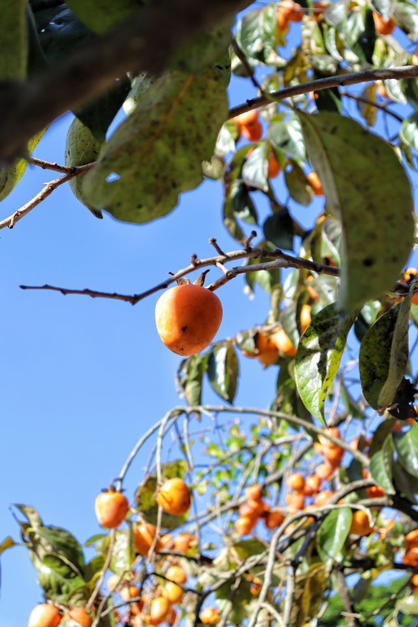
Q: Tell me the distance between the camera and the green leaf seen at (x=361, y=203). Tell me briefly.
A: Close to 513 mm.
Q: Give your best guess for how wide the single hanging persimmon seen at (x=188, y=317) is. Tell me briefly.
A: About 56 mm, judging by the image.
